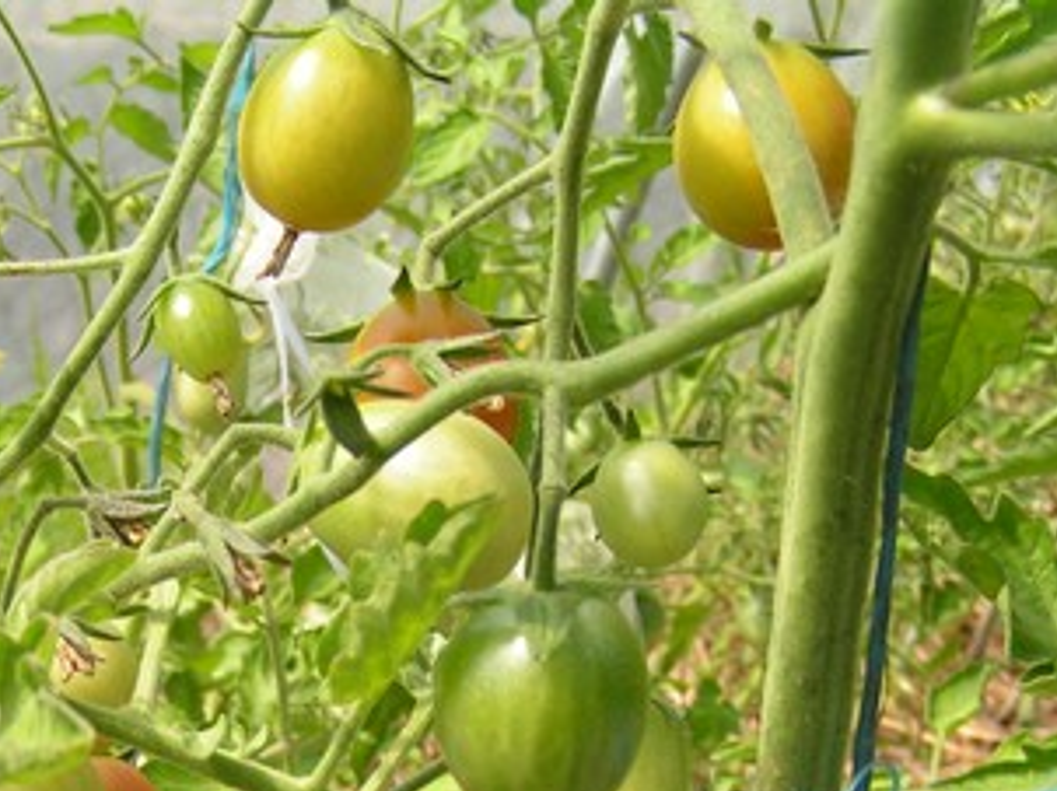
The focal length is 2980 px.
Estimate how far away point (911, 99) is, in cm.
42.1
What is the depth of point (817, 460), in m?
0.45
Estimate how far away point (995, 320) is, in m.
0.50
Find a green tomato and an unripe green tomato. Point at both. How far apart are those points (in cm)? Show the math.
Green tomato: at (540, 705), depth ~ 45.3 cm
Unripe green tomato: at (432, 481), depth ~ 48.7 cm
Difference across the image ~ 4.0 cm
Depth difference = 48.7 - 45.3 = 3.4 cm
Total distance = sqrt(difference across the image**2 + depth difference**2) = sqrt(4.0**2 + 3.4**2) = 5.2 cm
